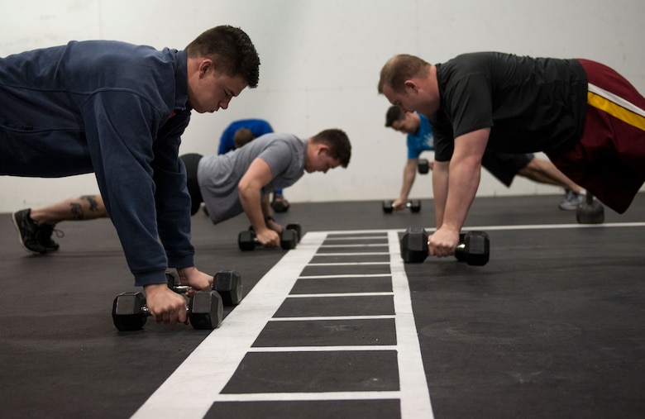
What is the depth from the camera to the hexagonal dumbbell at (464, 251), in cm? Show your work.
Edges: (400, 246), (490, 248)
Real size parallel to the image plane ≈ 37.1 cm
Size in the image = √((490 - 400)² + (248 - 246)²) = 90 px
Focal length ≈ 690 px
Distance = focal length · real size / size in the image = 690 · 37.1 / 90 = 284.4 cm
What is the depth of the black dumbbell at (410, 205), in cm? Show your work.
Edges: (381, 207), (421, 206)
Real size parallel to the image plane ≈ 34.4 cm
Size in the image = √((421 - 381)² + (207 - 206)²) = 40 px
Distance = focal length · real size / size in the image = 690 · 34.4 / 40 = 593.4 cm
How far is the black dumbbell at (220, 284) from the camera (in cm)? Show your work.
Edges: (169, 287), (242, 287)
Real size parallel to the image plane ≈ 23.3 cm
Size in the image = 242 - 169 = 73 px
Distance = focal length · real size / size in the image = 690 · 23.3 / 73 = 220.2 cm
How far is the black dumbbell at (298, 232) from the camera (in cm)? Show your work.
Edges: (287, 224), (301, 238)
Real size parallel to the image plane ≈ 11.6 cm
Size in the image = √((301 - 287)² + (238 - 224)²) = 20 px
Distance = focal length · real size / size in the image = 690 · 11.6 / 20 = 400.2 cm
